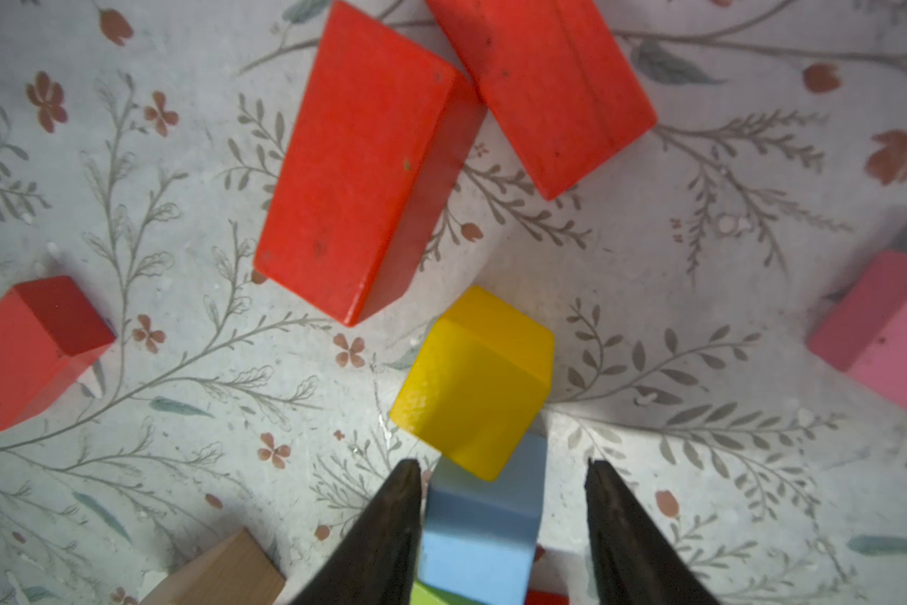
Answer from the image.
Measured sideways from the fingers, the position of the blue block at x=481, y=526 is 0.6 centimetres left.
